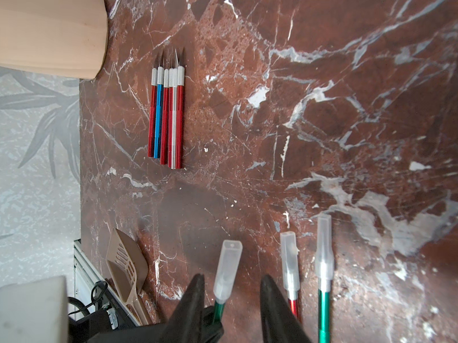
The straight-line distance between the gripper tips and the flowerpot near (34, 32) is 17 inches.
